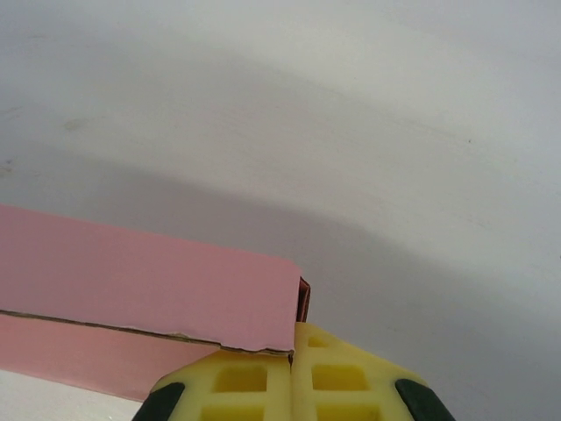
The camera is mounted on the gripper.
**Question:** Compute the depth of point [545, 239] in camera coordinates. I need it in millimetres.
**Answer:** 212 mm

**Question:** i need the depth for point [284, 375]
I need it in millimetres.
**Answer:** 67 mm

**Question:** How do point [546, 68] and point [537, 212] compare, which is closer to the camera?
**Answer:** point [537, 212]

